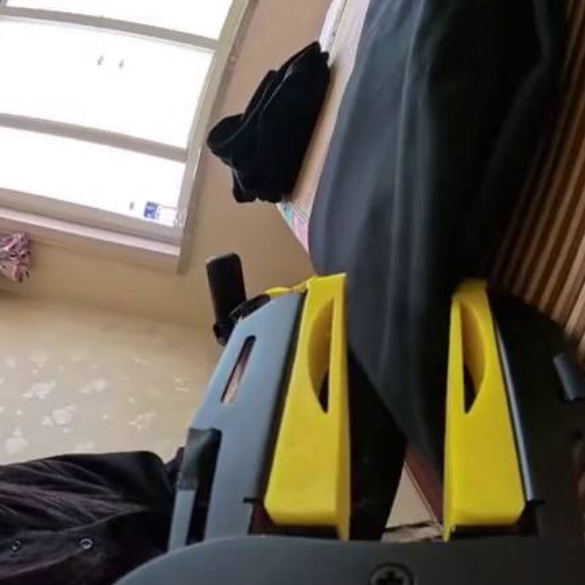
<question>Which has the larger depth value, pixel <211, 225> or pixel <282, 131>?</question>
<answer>Pixel <211, 225>, by depth.</answer>
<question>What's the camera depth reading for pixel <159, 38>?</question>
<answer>1.30 meters, roughly.</answer>
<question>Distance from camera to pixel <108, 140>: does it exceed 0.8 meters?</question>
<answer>yes</answer>
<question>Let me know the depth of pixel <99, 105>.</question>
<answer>Maybe 1.39 meters.</answer>
